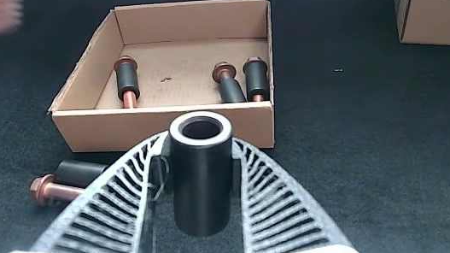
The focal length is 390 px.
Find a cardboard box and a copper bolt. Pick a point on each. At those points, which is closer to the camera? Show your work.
Cardboard box: at (176, 41), depth ≈ 39.3 cm
Copper bolt: at (224, 69), depth ≈ 32.7 cm
Compare the depths: 32.7 < 39.3
Closer to the camera: copper bolt
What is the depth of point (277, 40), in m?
0.40
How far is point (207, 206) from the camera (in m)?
0.12
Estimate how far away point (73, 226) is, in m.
0.09
